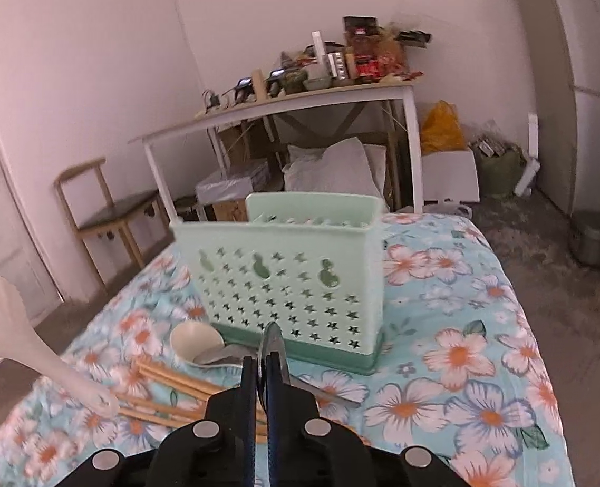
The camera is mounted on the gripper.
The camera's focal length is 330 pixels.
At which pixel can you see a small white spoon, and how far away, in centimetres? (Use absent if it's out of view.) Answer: (196, 342), 31.9 centimetres
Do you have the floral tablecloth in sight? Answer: Yep
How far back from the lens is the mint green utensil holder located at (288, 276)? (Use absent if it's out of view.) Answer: 25.4 centimetres
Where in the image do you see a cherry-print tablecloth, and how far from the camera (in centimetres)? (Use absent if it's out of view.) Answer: absent
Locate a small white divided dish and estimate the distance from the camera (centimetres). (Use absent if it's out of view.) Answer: absent
